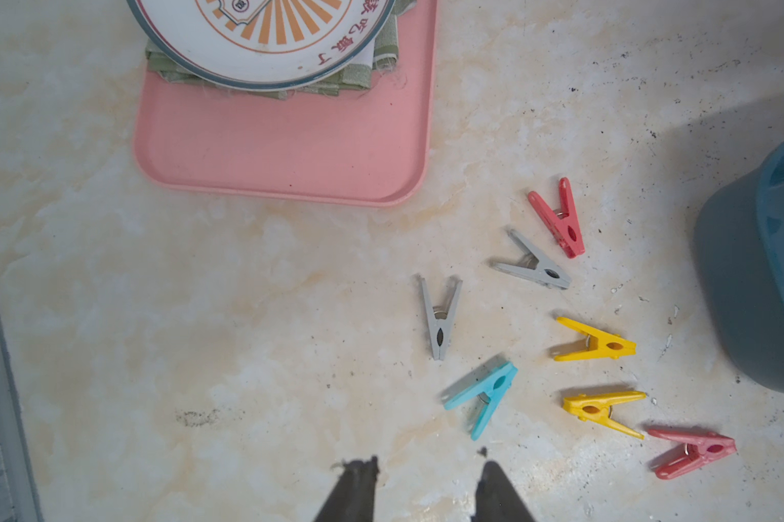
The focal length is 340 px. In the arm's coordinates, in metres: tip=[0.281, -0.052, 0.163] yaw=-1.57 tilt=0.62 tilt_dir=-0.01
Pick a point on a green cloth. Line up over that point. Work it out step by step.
Green cloth: at (351, 77)
Spot straight below the gripper: (410, 383)
Error right in the image ~ -0.044 m
Error up in the image ~ 0.211 m
Image right, in the arm's axes = (cos(yaw), sin(yaw)) = (cos(-1.57), sin(-1.57)) = (0.001, -1.000)
Image up, in the arm's axes = (-sin(yaw), cos(yaw)) = (1.000, 0.001)
Move = error right * image right + error up * image up = -0.044 * (0.001, -1.000) + 0.211 * (1.000, 0.001) = (0.211, 0.044) m
Target = tip + move = (0.281, -0.052) + (0.211, 0.044) = (0.492, -0.008) m
Distance to move = sqrt(0.211**2 + 0.044**2) = 0.216 m
Lined up to begin with (within 0.02 m)? 0.216 >= 0.02, so no
